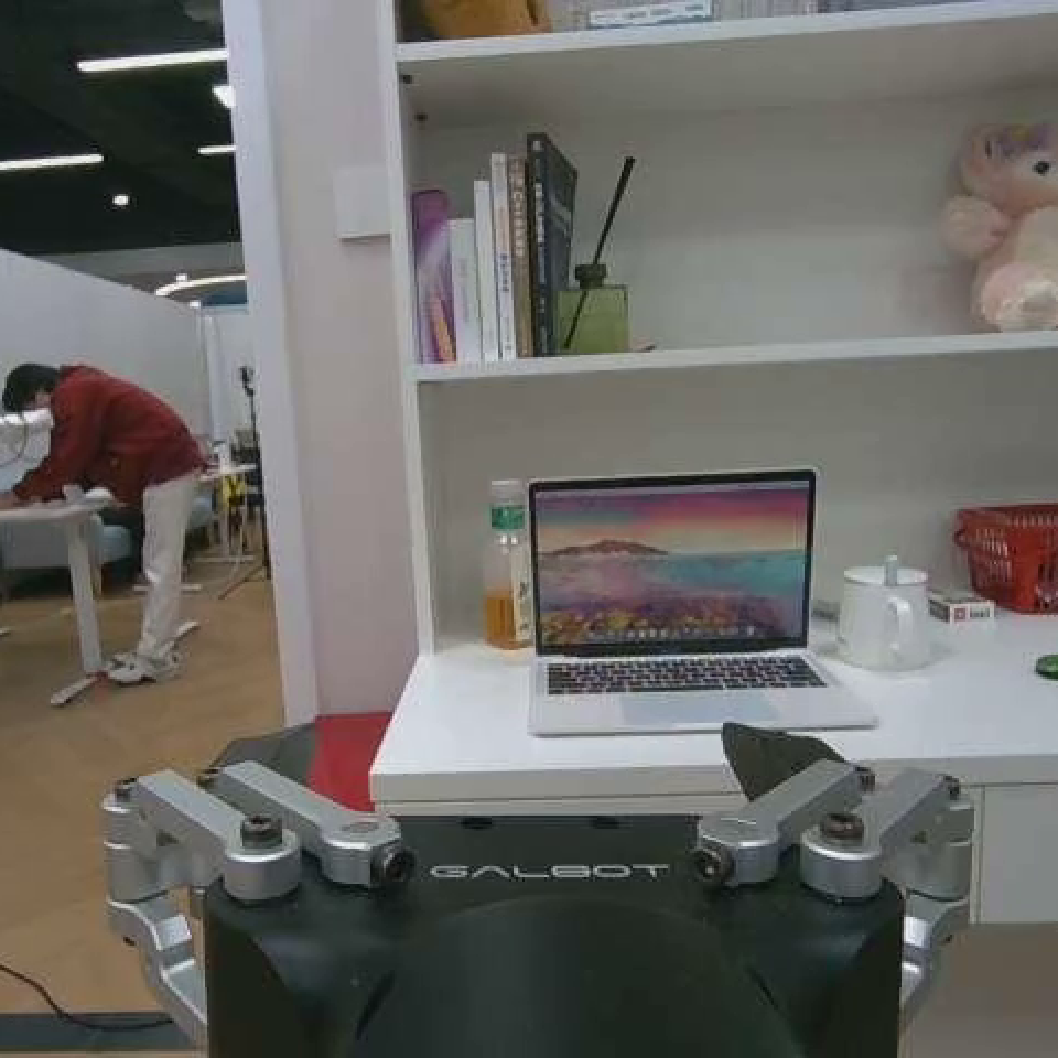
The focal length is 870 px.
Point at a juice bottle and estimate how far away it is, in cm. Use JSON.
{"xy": [505, 556], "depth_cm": 103.3}
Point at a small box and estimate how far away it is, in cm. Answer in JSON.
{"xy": [951, 605], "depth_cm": 106.6}
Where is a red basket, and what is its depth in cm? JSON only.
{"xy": [1039, 556], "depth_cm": 105.2}
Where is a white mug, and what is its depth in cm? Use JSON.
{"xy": [882, 633], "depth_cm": 89.2}
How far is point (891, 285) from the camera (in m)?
1.175
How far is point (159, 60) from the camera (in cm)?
609.3
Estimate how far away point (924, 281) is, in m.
1.171
